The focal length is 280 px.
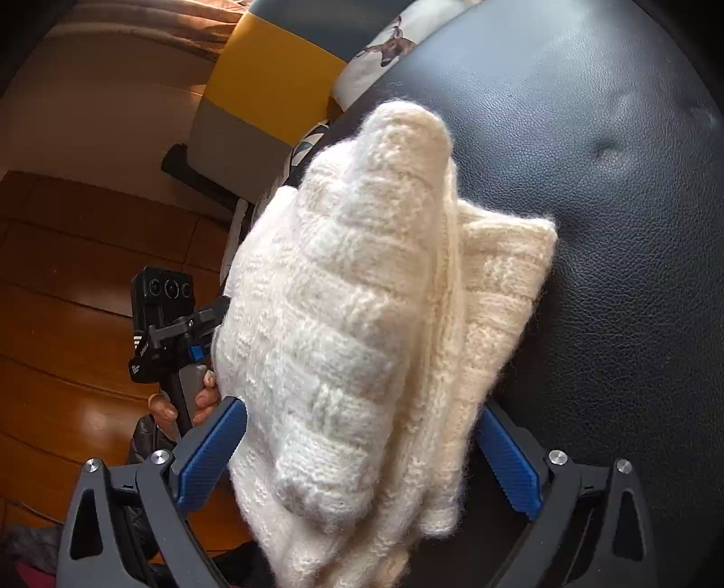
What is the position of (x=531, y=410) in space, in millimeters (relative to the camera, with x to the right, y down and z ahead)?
(76, 42, 99)

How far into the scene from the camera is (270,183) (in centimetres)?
103.8

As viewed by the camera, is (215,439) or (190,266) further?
(190,266)

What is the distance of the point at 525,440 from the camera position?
7.6 centimetres

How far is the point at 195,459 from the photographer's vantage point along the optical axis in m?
0.070

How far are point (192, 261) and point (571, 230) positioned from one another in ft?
5.665

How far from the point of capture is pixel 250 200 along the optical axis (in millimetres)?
1133

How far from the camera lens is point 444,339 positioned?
9.1cm

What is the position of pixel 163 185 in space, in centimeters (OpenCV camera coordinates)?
(-114.1, -76.8, 122.3)

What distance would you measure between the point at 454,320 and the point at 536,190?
94 mm

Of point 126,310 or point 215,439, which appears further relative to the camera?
point 126,310

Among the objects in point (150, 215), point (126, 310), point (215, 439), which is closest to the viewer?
point (215, 439)

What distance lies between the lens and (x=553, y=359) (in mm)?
96

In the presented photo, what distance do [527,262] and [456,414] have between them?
6.4 centimetres

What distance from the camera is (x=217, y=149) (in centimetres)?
90.7

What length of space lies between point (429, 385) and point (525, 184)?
0.395ft

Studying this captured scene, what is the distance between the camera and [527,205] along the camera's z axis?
0.385 feet

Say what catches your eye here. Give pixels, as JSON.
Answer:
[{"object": "wooden floor", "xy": [68, 316]}]
